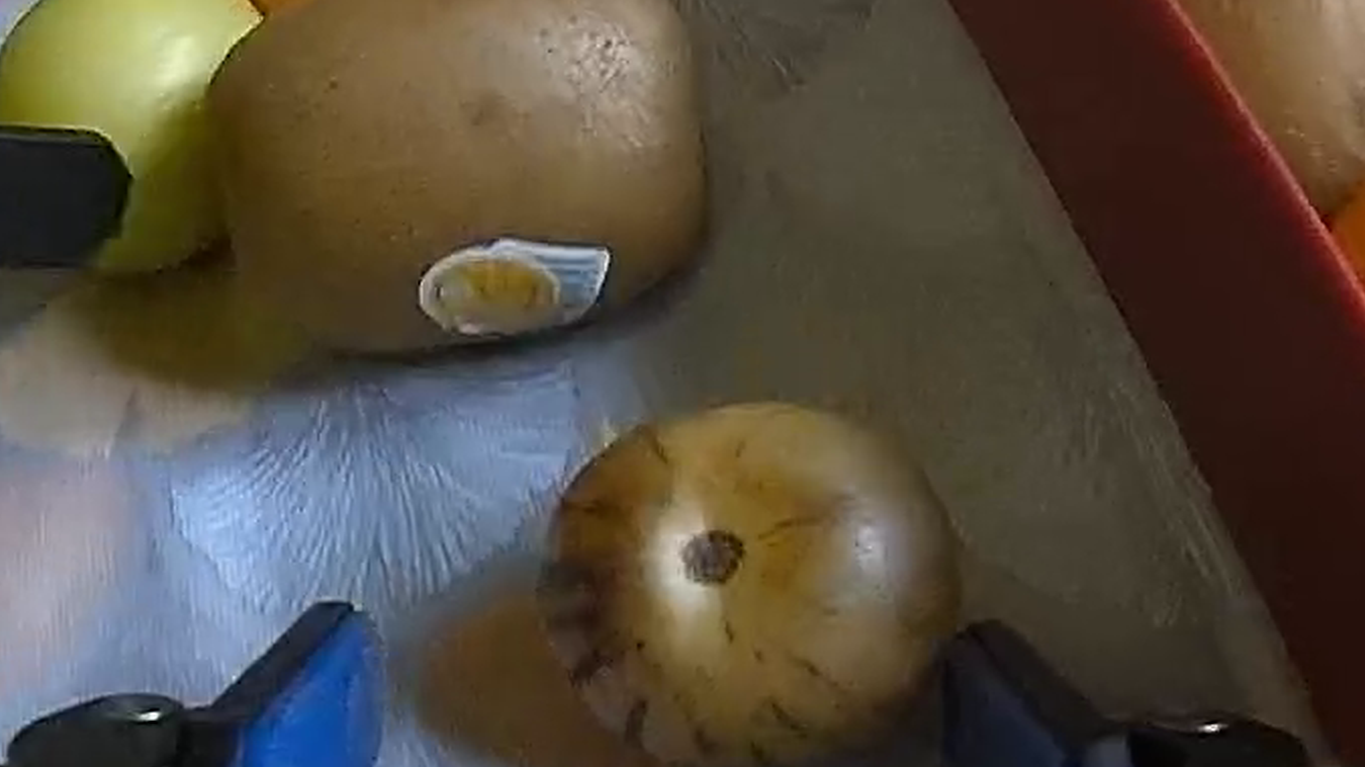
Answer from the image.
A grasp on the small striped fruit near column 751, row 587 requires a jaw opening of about 4.4 cm.
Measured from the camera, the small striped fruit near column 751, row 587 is 15.1 cm away.
